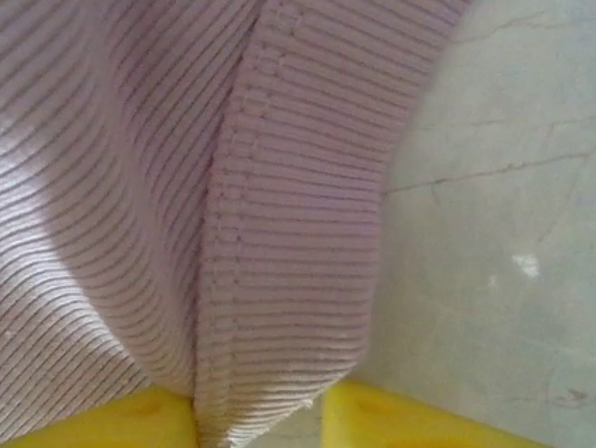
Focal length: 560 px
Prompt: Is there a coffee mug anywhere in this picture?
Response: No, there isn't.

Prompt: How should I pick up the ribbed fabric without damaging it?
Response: Pinch it gently and lift slowly so the knit doesn't stretch or snag.

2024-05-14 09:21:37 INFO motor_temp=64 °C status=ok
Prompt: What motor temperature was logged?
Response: 64 °C

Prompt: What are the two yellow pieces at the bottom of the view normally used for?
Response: They look like gripper fingertips, which are used for grasping and holding things.

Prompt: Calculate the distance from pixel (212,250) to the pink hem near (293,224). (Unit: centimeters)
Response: about 1.3 cm

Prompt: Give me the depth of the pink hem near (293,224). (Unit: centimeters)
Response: about 8.2 cm

